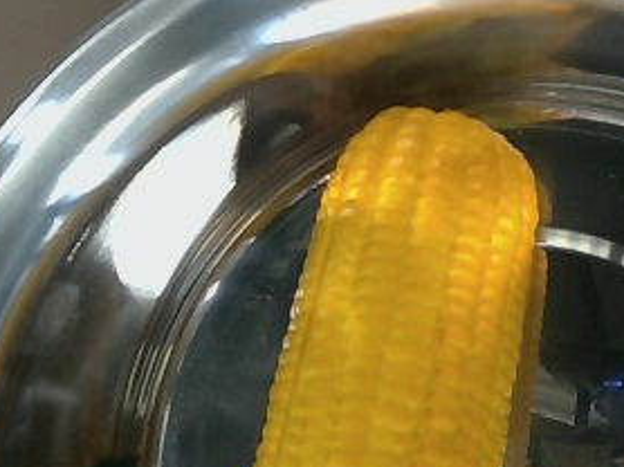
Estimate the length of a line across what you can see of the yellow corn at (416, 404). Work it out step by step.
Actual span ≈ 4.8 cm
Edge pixels: (277, 374), (507, 424)
Span in pixels = √((507 − 277)² + (424 − 374)²) = 235 px
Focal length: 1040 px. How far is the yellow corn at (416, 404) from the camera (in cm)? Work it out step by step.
Depth = focal length × actual span / span in pixels = 1040 × 4.8 / 235 = 21.2 cm
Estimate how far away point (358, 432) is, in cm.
20.4
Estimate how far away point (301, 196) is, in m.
0.26
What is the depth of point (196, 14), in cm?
19.6
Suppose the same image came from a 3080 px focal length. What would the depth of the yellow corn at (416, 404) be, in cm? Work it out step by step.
Depth = focal length × actual span / span in pixels = 3080 × 4.8 / 235 = 62.9 cm
